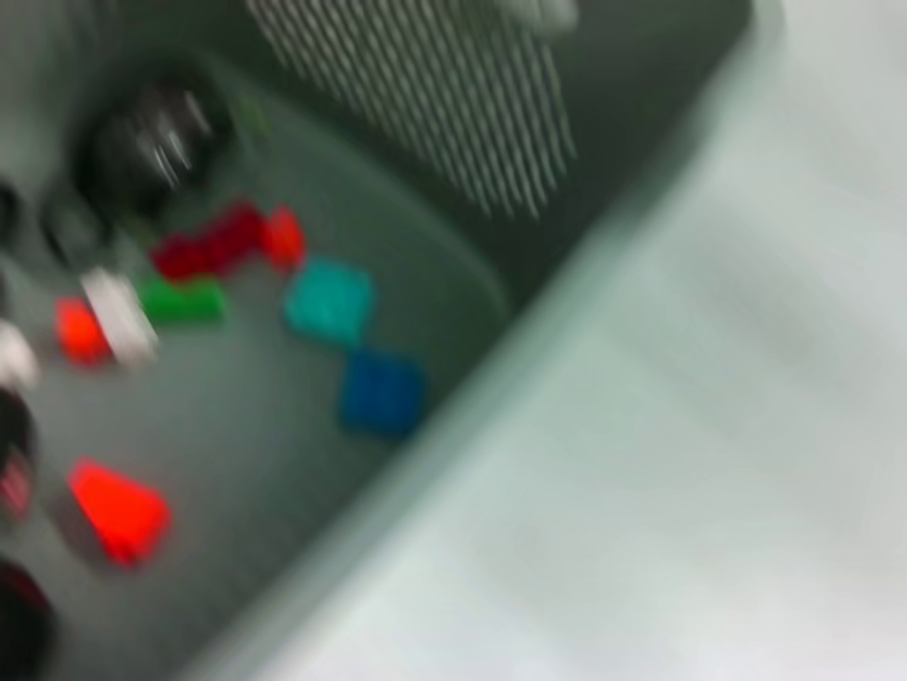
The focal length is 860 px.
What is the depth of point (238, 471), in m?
0.327
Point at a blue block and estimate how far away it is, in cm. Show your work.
Location: (329, 305)
Opposite edges: (289, 287), (370, 314)
Apparent span = √((370 - 289)² + (314 - 287)²) = 85 px
Real span ≈ 3.6 cm
Depth = focal length × real span / apparent span = 860 × 3.6 / 85 = 36.4 cm
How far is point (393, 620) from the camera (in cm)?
32.0
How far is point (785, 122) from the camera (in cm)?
48.6
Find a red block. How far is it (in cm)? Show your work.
Location: (128, 514)
Opposite edges: (102, 467), (150, 553)
Apparent span = √((150 - 102)² + (553 - 467)²) = 98 px
Real span ≈ 3.7 cm
Depth = focal length × real span / apparent span = 860 × 3.7 / 98 = 32.5 cm
